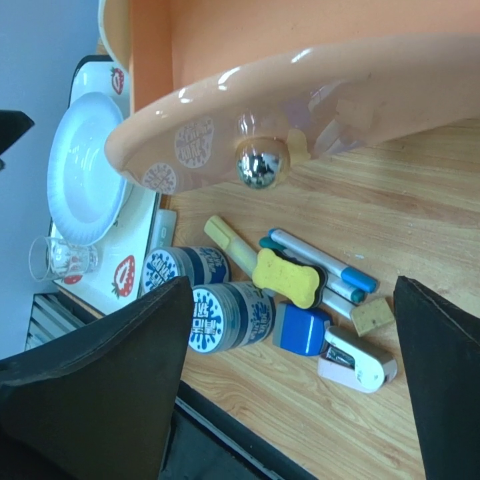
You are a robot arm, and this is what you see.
### If they were exactly equal in size, which would fill more of the frame: the yellow eraser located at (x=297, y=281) or the chrome knob?
the chrome knob

### Does the yellow eraser fall short of being as close to the camera as the chrome knob?
yes

